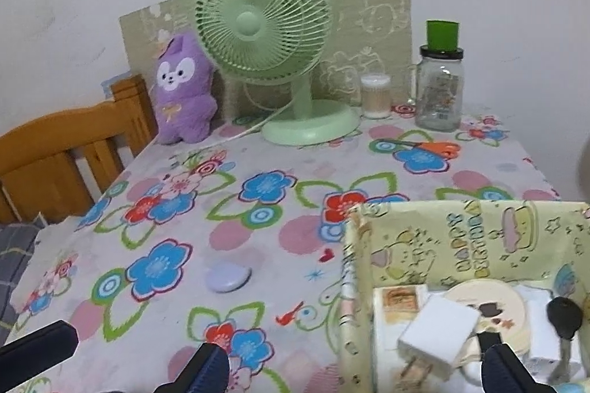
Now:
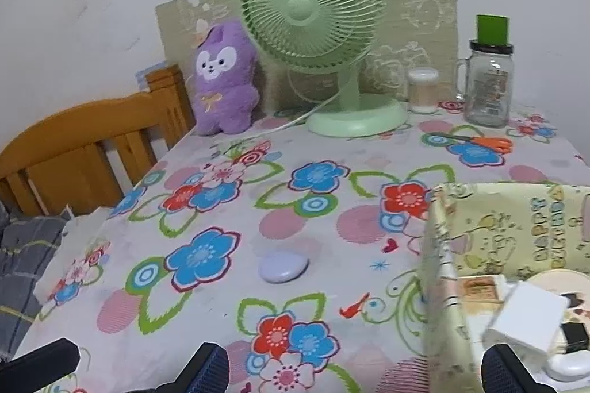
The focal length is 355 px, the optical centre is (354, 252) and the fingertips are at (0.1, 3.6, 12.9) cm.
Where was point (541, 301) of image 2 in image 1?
[450, 313]
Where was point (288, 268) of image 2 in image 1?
[233, 279]
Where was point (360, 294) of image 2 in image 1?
[295, 302]
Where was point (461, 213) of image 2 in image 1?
[377, 230]
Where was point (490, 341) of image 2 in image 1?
[402, 350]
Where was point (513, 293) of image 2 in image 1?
[426, 305]
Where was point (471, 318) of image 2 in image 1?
[388, 327]
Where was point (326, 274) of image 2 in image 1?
[266, 284]
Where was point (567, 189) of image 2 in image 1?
[485, 203]
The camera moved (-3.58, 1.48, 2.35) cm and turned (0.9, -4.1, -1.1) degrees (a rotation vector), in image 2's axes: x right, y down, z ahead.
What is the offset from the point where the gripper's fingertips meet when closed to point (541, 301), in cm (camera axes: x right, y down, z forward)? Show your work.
Same point in image 1: (450, 313)
Lens distortion: too large to triangulate
Depth by eye ≈ 19.4 cm
Right of the camera ≈ 11.4 cm
Down from the camera ≈ 3.0 cm
Offset = (right, down, depth) - fingertips = (11.4, 3.0, 19.4) - (0.1, 3.6, 12.9) = (11.3, -0.6, 6.5) cm
Is that point where the fingertips would close? no
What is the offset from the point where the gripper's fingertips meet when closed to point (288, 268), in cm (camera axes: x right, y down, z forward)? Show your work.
Same point in image 1: (233, 279)
Lens distortion: too large to triangulate
Depth by eye ≈ 30.8 cm
Right of the camera = (x - centre x) * depth / focal length = (288 - 354) * 30.8 / 355 = -5.7 cm
Down from the camera = (y - centre y) * depth / focal length = (268 - 252) * 30.8 / 355 = 1.4 cm
Offset = (right, down, depth) - fingertips = (-5.7, 1.4, 30.8) - (0.1, 3.6, 12.9) = (-5.8, -2.2, 17.9) cm
Is that point where the fingertips would close? no
